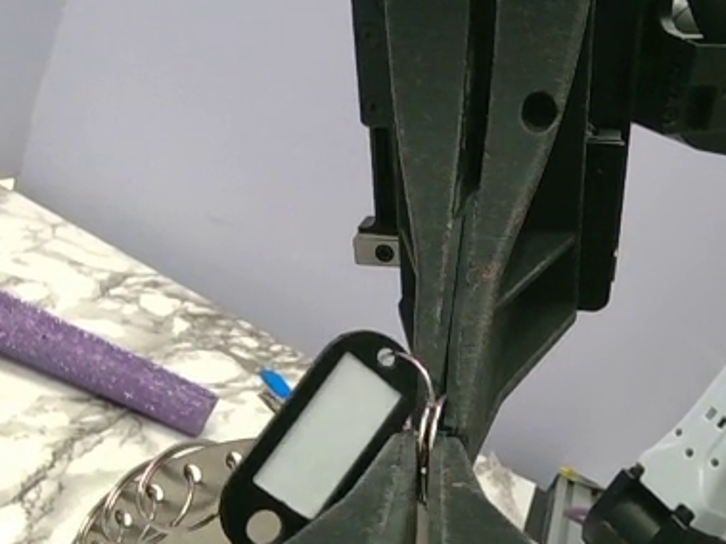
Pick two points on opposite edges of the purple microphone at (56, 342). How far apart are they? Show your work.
True span ≈ 4.0 cm
Endpoints: (42, 372), (66, 324)
Span in the image = sqrt((66 - 42)^2 + (372 - 324)^2) = 54 px
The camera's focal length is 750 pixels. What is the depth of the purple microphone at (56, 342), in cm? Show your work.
Depth = focal length * true span / span in the image = 750 * 4.0 / 54 = 55.6 cm
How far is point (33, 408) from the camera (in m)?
0.527
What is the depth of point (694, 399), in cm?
81.2
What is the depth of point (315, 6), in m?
0.790
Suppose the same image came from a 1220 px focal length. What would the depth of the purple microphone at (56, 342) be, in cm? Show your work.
Depth = focal length * true span / span in the image = 1220 * 4.0 / 54 = 90.4 cm
